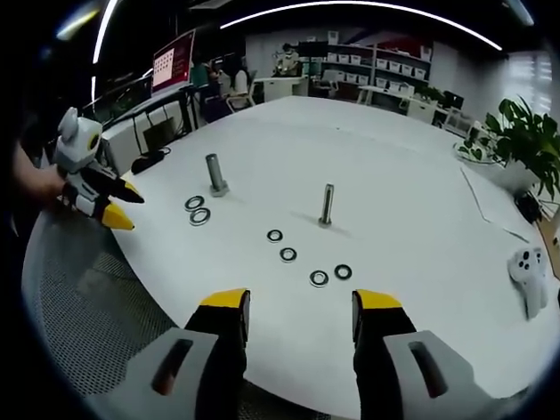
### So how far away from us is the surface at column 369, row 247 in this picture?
About 20.6 cm

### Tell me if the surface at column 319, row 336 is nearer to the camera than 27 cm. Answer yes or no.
Yes

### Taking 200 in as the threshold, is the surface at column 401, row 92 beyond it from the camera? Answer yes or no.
No

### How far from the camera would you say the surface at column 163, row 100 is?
About 48.1 cm

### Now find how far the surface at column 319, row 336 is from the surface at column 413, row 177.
About 35.0 cm

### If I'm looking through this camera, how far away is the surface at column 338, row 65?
About 397.0 cm

